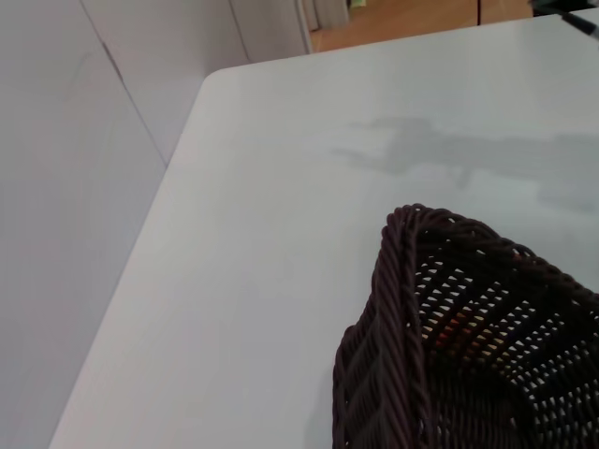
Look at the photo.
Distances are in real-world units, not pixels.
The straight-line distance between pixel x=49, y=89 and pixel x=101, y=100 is 8.8 centimetres.
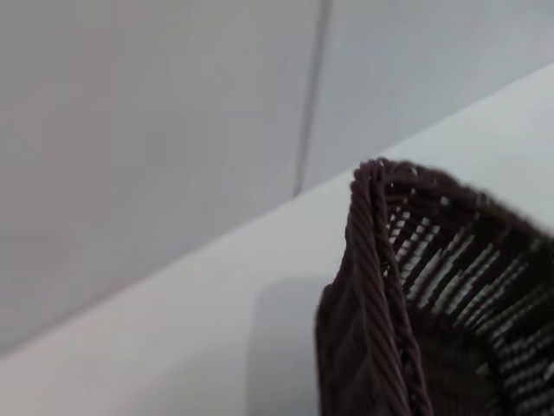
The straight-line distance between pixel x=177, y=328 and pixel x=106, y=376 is 6.7 centimetres.
